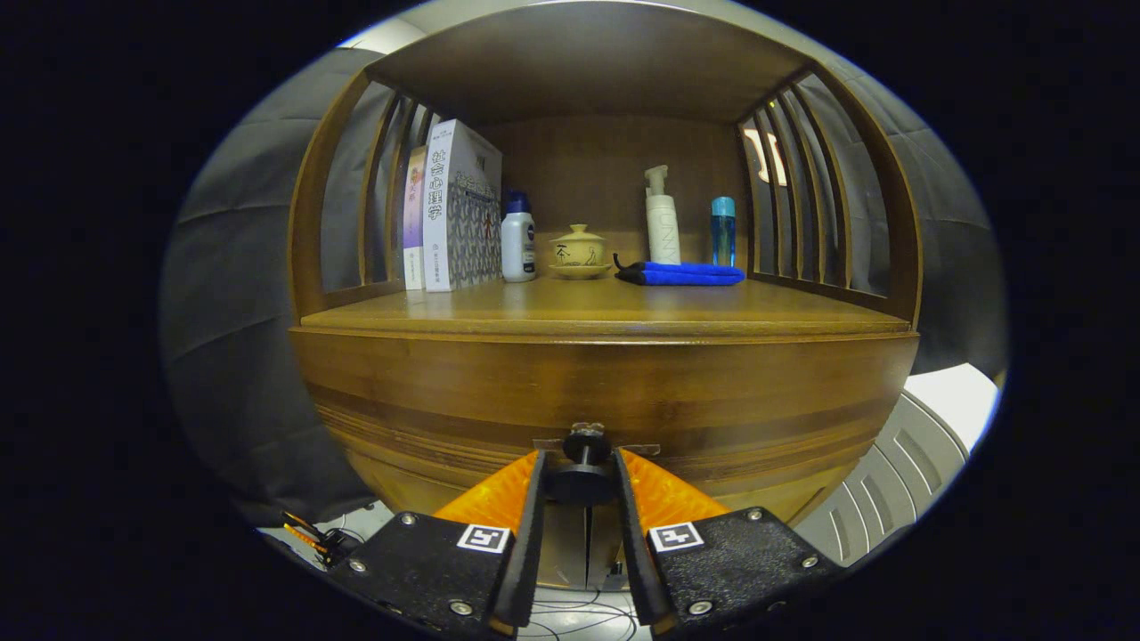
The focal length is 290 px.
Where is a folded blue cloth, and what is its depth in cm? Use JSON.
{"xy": [681, 274], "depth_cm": 30.4}
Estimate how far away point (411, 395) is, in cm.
17.3
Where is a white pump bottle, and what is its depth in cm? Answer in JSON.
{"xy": [661, 218], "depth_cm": 36.3}
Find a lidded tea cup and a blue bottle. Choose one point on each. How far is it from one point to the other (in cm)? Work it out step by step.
Lidded tea cup: at (579, 252), depth ≈ 35.1 cm
Blue bottle: at (723, 231), depth ≈ 35.1 cm
Difference across the image ≈ 20.8 cm
Depth difference = 35.1 - 35.1 = 0.0 cm
Straight-line distance = √(difference across the image² + depth difference²) = √(20.8² + 0.0²) = 20.8 cm
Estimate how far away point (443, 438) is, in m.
0.178
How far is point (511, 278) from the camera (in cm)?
35.6
